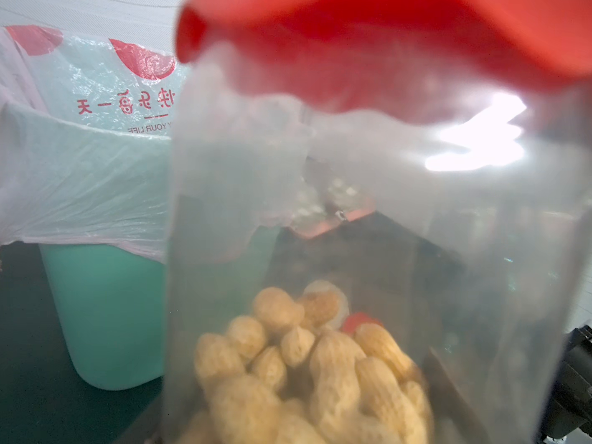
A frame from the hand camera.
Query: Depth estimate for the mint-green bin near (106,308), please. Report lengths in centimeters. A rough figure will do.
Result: approx. 21 centimeters
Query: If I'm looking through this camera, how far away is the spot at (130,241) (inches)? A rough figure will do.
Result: approx. 7 inches
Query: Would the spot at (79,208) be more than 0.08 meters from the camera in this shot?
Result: yes
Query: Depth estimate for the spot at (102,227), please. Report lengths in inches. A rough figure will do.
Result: approx. 7 inches
